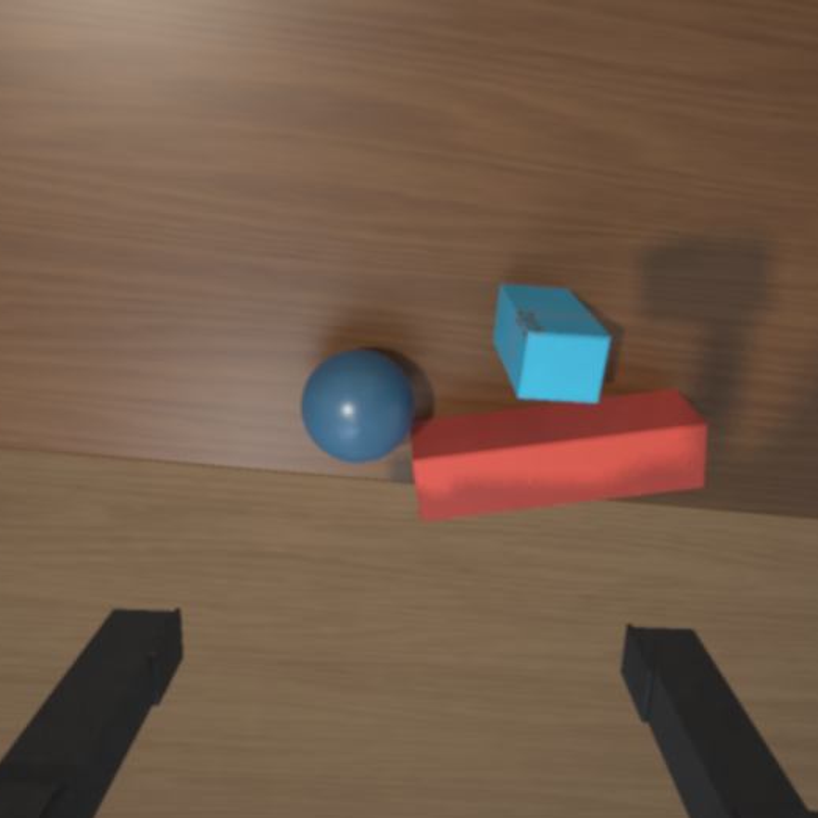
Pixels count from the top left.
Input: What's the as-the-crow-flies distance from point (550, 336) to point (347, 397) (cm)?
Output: 6.9 cm
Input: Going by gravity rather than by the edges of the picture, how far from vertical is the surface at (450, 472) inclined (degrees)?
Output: 90 deg
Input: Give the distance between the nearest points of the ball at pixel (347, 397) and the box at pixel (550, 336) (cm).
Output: 3.2 cm
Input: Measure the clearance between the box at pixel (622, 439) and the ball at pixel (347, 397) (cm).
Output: 0.4 cm
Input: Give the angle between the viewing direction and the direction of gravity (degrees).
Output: 24 deg
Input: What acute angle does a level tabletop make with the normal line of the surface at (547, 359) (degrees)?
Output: 90 deg
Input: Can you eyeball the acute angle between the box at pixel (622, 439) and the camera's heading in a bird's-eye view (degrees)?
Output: 88 deg
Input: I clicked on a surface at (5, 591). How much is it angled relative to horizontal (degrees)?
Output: 0 deg
